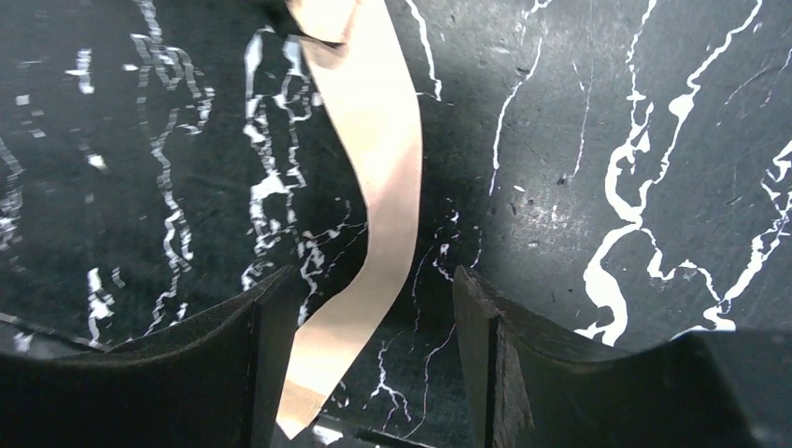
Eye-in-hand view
Are the gripper and the tan closing strap at x=361, y=75 aligned to within 3 centimetres?
A. No
B. Yes
=> A
Along the gripper's pointing direction, would the tan closing strap at x=361, y=75 lie beyond a 3 centimetres advance?
A. No
B. Yes
=> B
